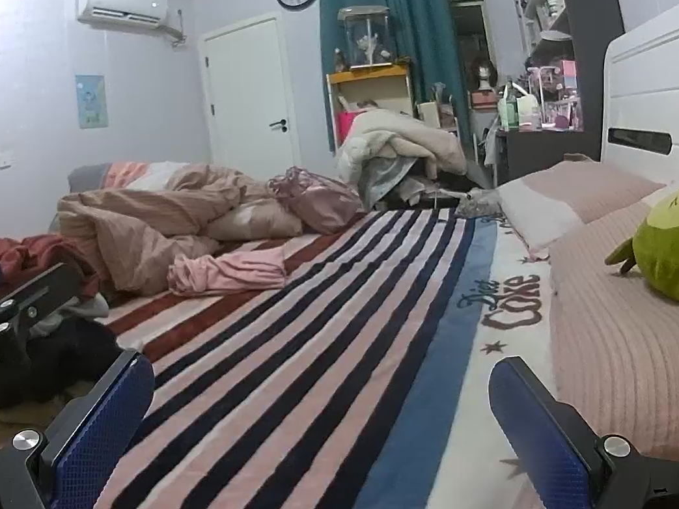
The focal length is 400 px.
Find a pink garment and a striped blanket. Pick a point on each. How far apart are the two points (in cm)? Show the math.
Pink garment: at (241, 269), depth: about 91.9 cm
Striped blanket: at (321, 480), depth: about 34.8 cm
Offset in the image plane: about 25.2 cm
Depth offset = 91.9 - 34.8 = 57.1 cm
Straight-line distance = sqrt(offset in the image plane^2 + depth offset^2) = sqrt(25.2^2 + 57.1^2) = 62.4 cm
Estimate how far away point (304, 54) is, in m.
3.25
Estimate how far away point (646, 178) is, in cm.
79.4
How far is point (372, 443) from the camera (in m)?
0.39
